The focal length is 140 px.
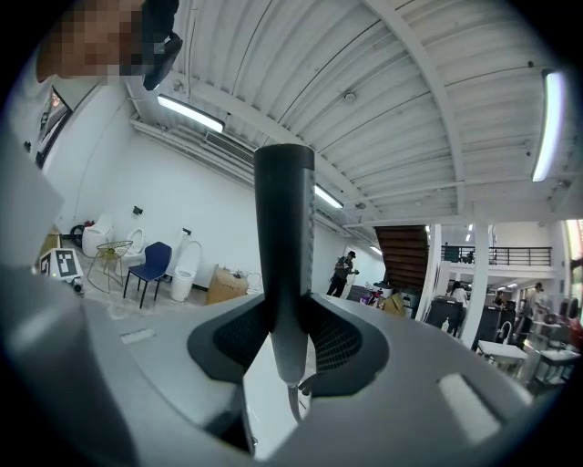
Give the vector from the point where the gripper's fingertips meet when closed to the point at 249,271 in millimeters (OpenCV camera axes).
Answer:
(-979, 937, 2972)

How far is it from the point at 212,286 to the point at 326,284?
345.7 centimetres

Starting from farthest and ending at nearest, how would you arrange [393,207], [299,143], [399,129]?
1. [393,207]
2. [299,143]
3. [399,129]

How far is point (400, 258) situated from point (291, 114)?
4265 mm

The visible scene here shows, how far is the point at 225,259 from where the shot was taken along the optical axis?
2.829m

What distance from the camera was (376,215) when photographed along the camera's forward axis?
9.372ft

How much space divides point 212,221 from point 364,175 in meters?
3.076

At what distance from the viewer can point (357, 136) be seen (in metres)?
1.447

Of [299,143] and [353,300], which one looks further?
[353,300]

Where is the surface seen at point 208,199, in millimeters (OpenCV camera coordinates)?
(-1786, -639, 2674)

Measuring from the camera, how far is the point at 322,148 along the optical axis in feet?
6.146

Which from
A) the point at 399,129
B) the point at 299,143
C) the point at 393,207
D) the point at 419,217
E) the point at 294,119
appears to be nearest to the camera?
the point at 399,129

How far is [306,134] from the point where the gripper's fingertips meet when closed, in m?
2.129

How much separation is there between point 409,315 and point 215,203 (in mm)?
4719

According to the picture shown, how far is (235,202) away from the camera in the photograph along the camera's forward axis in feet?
9.758

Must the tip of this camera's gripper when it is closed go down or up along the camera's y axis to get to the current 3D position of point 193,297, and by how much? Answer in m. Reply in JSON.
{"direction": "down", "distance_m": 1.228}

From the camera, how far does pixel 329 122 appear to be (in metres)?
1.411

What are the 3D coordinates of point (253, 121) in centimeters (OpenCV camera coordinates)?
(-48.4, -138.4, 148.7)

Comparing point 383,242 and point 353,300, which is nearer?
point 353,300

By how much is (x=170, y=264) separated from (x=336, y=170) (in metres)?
3.667

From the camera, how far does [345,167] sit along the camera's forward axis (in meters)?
2.080

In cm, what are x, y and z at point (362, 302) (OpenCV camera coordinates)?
(140.3, 145.3, 237.3)

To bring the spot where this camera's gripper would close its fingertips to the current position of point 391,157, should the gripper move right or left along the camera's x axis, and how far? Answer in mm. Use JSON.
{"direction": "right", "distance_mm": 1364}

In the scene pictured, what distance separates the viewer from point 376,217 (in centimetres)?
287.2

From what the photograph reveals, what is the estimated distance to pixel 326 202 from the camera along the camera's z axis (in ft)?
11.149

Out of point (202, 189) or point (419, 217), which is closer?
point (419, 217)

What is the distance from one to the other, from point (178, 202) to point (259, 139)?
6.758 ft
